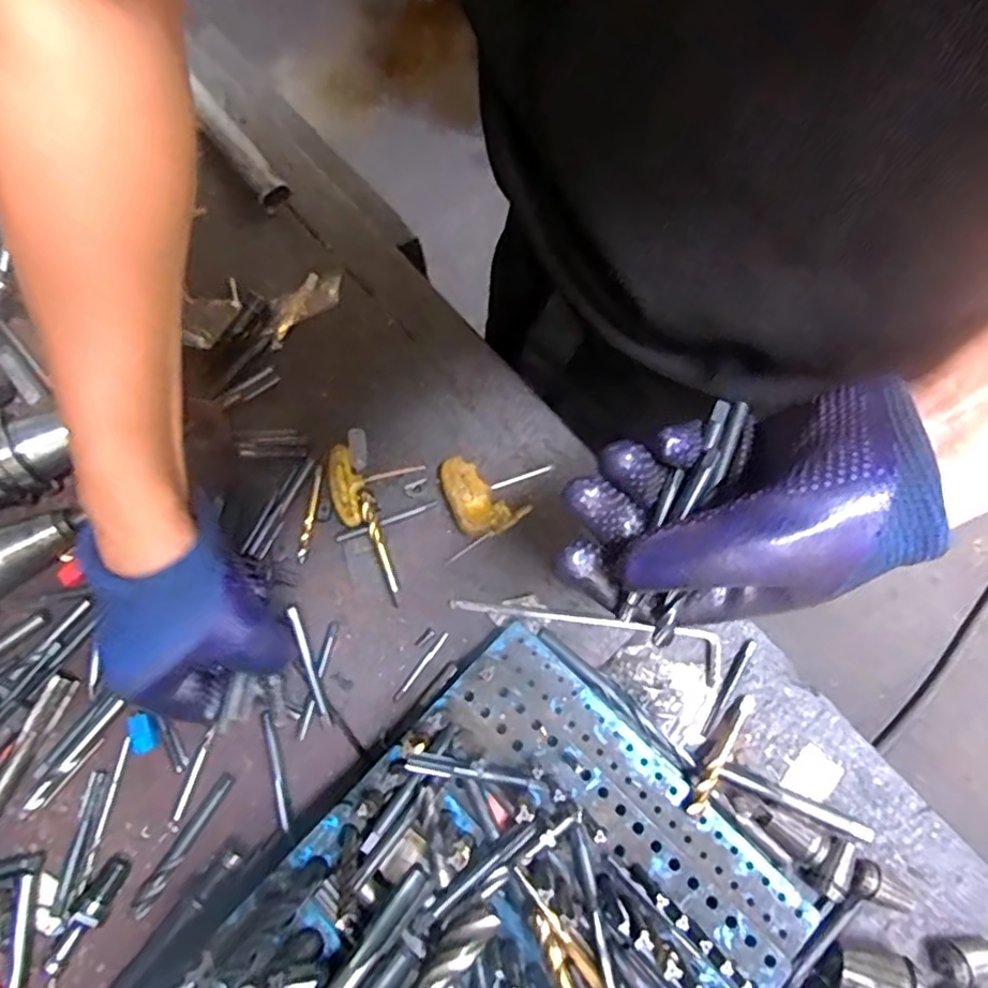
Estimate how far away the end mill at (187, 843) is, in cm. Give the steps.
Endpoints: (229, 774), (134, 915)
True size ~ 10.0 cm
Apparent size = sqrt((229 - 134)**2 + (915 - 774)**2) = 170 px
Focal length ~ 670 px
Distance = focal length * true size / apparent size = 670 * 10.0 / 170 = 39.4 cm
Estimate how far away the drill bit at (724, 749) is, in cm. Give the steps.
Endpoints: (746, 695), (689, 815)
True size ~ 7.9 cm
Apparent size = sqrt((746 - 689)**2 + (815 - 695)**2) = 133 px
Distance = focal length * true size / apparent size = 670 * 7.9 / 133 = 39.8 cm
